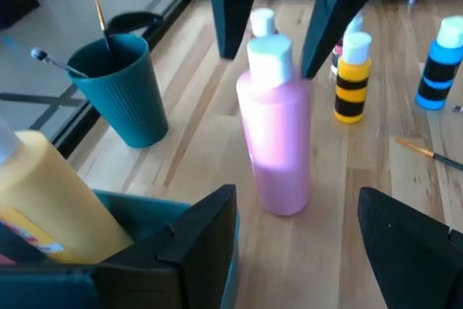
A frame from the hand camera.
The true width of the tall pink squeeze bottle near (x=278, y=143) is 1.8 inches.
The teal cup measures 2.6 inches across.
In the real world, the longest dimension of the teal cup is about 4.7 inches.
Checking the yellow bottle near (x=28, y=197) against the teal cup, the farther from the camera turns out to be the teal cup.
